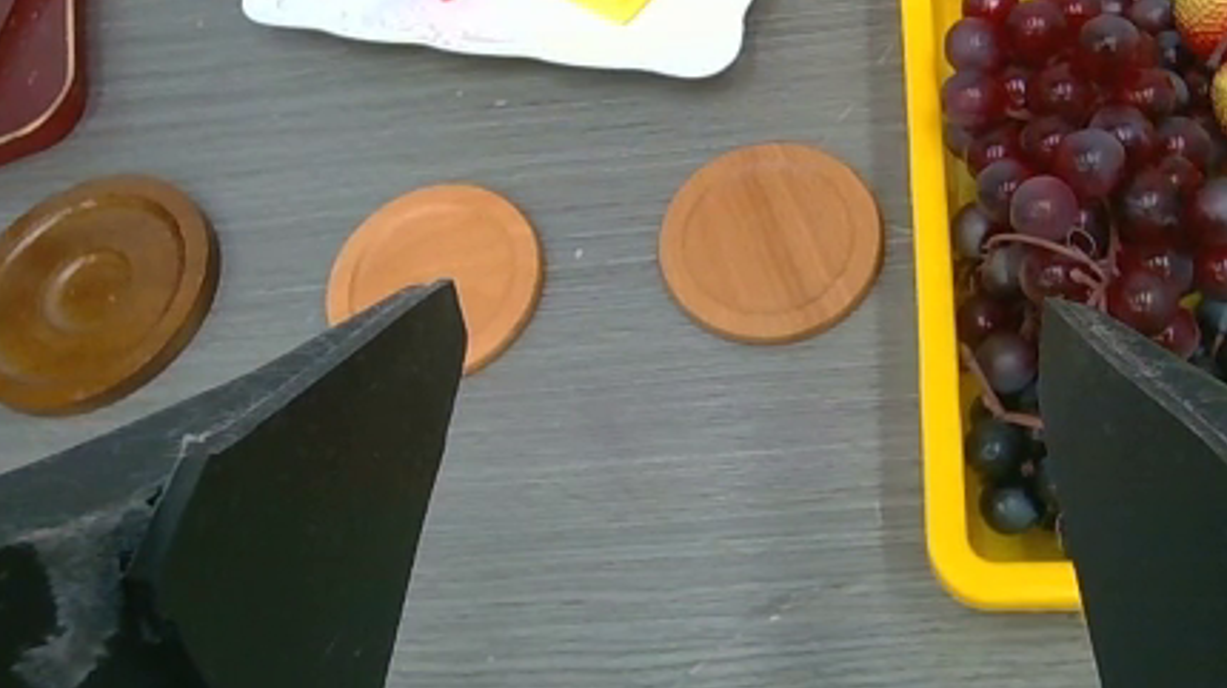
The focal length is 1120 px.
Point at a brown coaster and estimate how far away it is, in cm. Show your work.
Location: (774, 235)
Edges: (660, 242), (883, 242)
Span in the image = 883 - 660 = 223 px
Real span: about 8.9 cm
Depth = focal length * real span / span in the image = 1120 * 8.9 / 223 = 44.7 cm
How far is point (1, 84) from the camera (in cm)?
54.2
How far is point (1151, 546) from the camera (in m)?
0.11
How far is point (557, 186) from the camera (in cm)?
47.7
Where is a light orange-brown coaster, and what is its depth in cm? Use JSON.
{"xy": [463, 235], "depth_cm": 46.4}
